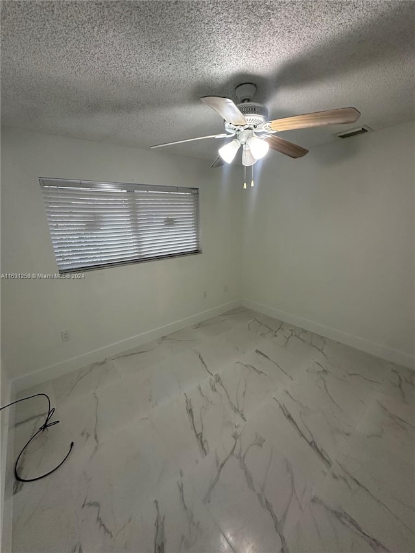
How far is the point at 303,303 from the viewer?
9.62ft

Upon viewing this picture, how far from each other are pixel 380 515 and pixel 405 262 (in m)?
1.92

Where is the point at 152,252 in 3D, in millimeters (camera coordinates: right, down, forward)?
(-661, -290, 2682)

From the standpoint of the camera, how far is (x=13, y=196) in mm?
1808

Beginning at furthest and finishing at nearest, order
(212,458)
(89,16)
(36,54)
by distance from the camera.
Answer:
(212,458) → (36,54) → (89,16)

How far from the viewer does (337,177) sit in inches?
93.2

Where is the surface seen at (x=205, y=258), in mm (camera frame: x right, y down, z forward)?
(-23, -248, 3143)

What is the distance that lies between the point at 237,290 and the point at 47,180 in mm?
2777

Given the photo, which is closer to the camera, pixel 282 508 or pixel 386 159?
pixel 282 508

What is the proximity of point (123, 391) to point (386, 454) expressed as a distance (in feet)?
6.66

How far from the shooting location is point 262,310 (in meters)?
3.45

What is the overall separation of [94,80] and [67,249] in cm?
145

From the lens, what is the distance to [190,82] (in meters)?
1.24

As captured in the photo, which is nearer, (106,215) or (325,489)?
(325,489)

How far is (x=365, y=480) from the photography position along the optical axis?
1321mm

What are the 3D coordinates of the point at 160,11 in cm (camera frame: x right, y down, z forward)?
(-17, -96, 81)

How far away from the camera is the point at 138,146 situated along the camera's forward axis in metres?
2.26

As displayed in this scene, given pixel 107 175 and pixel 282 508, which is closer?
pixel 282 508

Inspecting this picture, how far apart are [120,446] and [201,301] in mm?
1959

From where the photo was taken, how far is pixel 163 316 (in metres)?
2.90

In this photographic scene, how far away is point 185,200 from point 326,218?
5.53ft

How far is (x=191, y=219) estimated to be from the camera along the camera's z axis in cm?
295

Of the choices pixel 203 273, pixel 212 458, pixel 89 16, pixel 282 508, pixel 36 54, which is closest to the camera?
pixel 89 16
